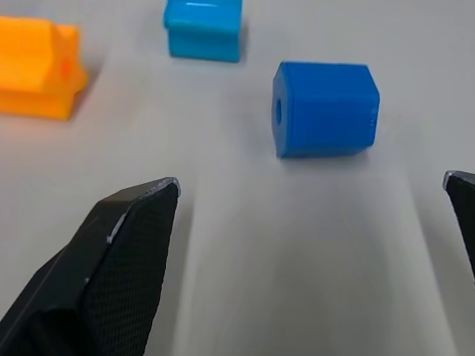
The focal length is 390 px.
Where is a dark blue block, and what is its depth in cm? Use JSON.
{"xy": [326, 108], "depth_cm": 12.2}
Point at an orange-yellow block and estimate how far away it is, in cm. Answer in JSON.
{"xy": [21, 63], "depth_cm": 12.3}
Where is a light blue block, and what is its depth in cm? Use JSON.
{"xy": [203, 14], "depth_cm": 15.9}
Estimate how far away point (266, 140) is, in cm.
14.7
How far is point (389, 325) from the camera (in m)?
0.107
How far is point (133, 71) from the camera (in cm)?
16.5
